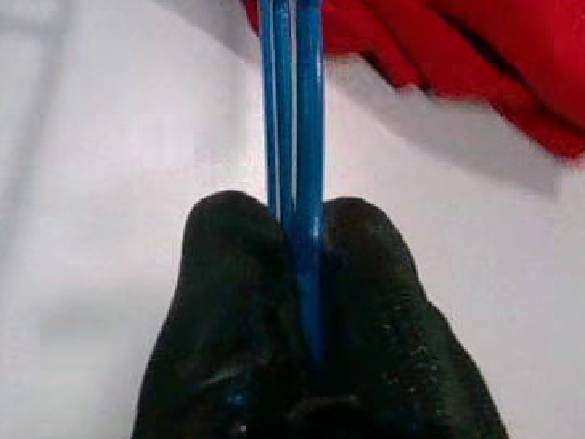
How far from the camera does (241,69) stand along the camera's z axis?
279 millimetres

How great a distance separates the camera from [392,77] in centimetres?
32.1

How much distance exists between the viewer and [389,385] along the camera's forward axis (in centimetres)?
6.3

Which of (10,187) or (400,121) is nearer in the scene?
(10,187)

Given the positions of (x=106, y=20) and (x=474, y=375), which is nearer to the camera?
(x=474, y=375)

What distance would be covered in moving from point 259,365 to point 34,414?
0.160m

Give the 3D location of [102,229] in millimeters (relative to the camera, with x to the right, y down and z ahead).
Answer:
(-67, 3, 226)

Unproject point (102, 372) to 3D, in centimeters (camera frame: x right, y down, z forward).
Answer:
(-6.2, 5.0, 21.1)

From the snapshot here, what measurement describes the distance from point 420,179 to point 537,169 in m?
0.086

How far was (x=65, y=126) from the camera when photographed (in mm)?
229

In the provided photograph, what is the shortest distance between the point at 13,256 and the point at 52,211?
21mm

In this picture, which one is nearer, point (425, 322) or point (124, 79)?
point (425, 322)

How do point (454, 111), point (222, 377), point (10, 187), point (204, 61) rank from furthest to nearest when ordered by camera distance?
1. point (454, 111)
2. point (204, 61)
3. point (10, 187)
4. point (222, 377)

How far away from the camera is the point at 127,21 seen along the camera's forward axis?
255 mm

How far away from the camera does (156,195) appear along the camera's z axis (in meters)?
0.241

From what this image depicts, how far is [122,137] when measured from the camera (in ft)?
0.788

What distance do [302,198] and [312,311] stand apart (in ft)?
0.049

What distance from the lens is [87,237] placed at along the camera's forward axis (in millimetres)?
222

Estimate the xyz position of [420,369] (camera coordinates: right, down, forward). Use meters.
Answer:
(0.012, 0.014, 0.063)

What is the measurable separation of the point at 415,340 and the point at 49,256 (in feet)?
0.570

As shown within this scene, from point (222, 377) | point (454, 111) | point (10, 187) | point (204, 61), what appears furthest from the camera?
point (454, 111)

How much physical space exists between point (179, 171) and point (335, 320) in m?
0.187

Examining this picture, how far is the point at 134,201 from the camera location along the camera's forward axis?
23.5cm
